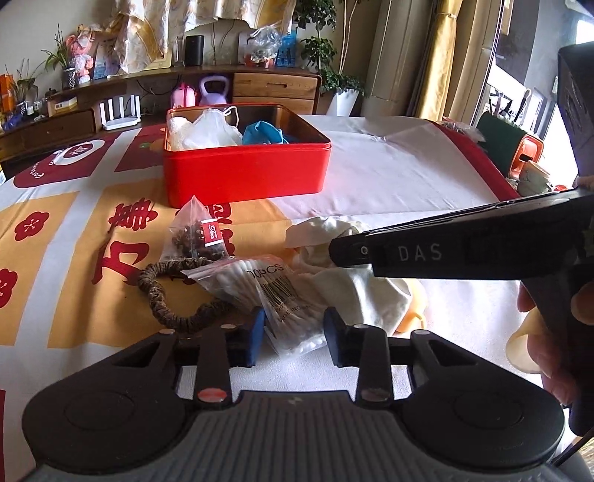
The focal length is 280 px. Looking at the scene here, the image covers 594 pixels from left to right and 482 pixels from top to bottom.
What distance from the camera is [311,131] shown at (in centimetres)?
32.2

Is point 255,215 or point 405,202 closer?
point 255,215

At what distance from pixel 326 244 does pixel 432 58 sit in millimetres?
1704

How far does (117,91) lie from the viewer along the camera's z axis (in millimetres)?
1211

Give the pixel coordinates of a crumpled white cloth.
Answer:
[356, 293]

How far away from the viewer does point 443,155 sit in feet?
1.497

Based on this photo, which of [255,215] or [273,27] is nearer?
[255,215]

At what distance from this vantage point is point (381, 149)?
469mm

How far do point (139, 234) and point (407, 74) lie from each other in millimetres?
1806

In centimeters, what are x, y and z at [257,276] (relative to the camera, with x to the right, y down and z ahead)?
(-2.1, 1.8, 16.5)

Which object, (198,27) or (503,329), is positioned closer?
(503,329)

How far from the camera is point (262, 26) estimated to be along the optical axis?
1.270 m

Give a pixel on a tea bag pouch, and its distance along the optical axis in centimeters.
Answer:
(197, 234), 19.7 centimeters

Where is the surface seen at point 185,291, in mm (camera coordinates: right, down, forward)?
(-78, 32, 188)

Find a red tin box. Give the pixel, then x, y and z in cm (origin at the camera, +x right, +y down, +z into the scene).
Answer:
[245, 178], at (-4.8, -6.8, 26.9)

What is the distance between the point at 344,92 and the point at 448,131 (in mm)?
1240

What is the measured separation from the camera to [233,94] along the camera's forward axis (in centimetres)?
135.8

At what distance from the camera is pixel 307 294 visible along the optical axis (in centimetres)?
16.2

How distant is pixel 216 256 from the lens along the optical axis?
210 mm

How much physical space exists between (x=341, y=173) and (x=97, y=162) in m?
0.360

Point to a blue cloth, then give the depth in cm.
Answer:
(266, 134), 29.9 cm

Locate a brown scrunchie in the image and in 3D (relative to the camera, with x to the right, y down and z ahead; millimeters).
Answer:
(175, 293), at (-85, 33, 184)
